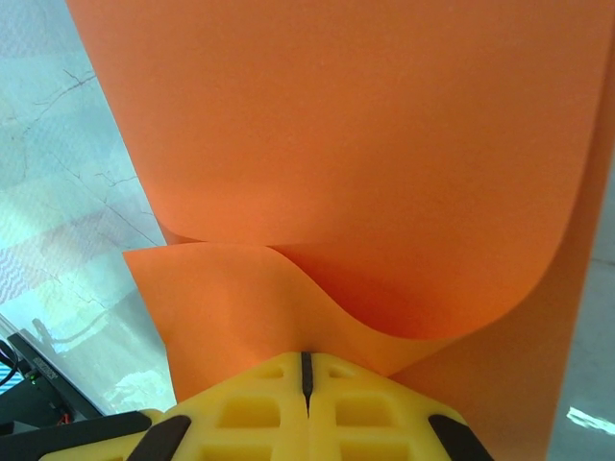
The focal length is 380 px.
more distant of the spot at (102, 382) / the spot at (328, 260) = spot at (102, 382)
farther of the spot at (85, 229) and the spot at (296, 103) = spot at (85, 229)
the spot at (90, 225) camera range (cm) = 14
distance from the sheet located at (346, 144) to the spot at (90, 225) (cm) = 12
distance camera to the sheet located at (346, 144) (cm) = 6
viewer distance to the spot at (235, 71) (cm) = 7
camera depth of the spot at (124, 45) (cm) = 8
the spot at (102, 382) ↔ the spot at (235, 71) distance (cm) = 27
